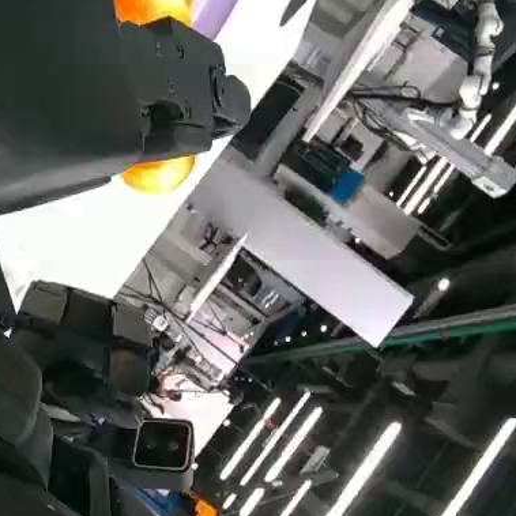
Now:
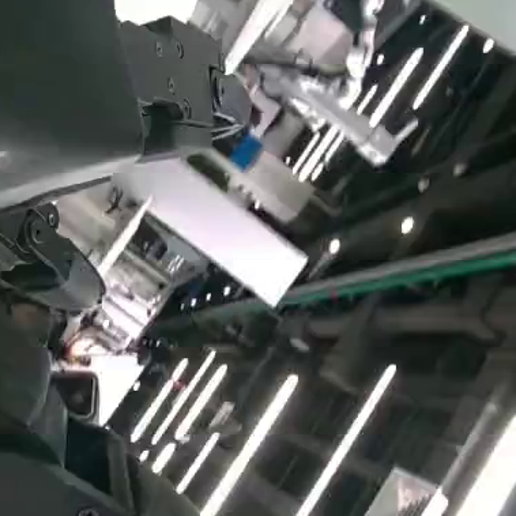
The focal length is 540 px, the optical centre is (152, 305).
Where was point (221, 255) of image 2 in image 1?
[316, 292]
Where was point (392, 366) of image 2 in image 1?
[513, 419]
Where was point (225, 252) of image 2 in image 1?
[321, 289]
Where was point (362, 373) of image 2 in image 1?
[477, 424]
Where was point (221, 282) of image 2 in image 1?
[317, 320]
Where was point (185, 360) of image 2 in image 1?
[278, 399]
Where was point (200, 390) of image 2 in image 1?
[293, 432]
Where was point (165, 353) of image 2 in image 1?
[257, 391]
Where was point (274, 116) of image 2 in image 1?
[376, 149]
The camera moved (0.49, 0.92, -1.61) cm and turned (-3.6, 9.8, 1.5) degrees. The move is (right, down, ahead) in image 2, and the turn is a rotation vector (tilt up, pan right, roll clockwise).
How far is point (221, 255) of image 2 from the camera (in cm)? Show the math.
Same point in image 1: (316, 292)
Lens distortion: small
Without the rotation = (316, 292) rotated by (3.6, -9.8, -1.5) degrees = (219, 256)
Disparity in x = 219 - 221 = -2 px, too small to triangulate
Depth by eye ≈ 296.5 cm
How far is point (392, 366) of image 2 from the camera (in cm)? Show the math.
Same point in image 1: (513, 419)
Lens distortion: too large to triangulate
Depth by eye ≈ 357.2 cm
